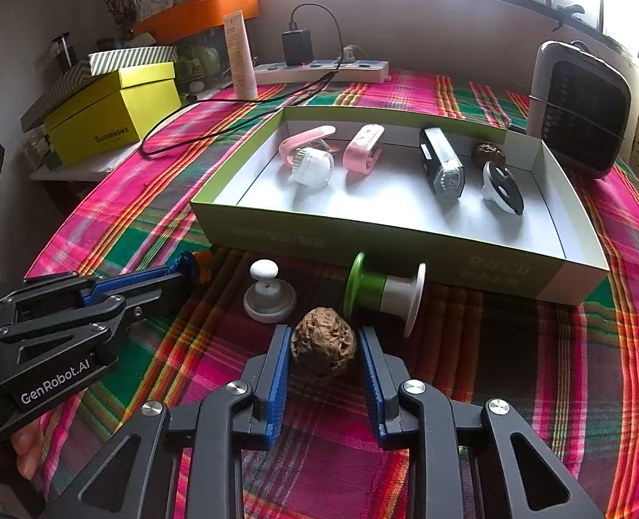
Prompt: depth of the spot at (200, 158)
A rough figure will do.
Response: Around 27 cm.

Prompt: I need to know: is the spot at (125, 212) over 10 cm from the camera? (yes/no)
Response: Yes.

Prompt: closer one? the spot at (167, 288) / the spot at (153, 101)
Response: The spot at (167, 288).

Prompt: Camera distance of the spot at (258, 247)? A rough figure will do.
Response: Around 16 cm.

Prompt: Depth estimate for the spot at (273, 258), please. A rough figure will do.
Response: Around 16 cm.

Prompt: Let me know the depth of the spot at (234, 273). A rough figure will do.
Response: Around 16 cm.

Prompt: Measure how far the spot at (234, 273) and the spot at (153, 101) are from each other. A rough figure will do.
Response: Around 41 cm.

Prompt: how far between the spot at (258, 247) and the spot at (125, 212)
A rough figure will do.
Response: Around 17 cm.

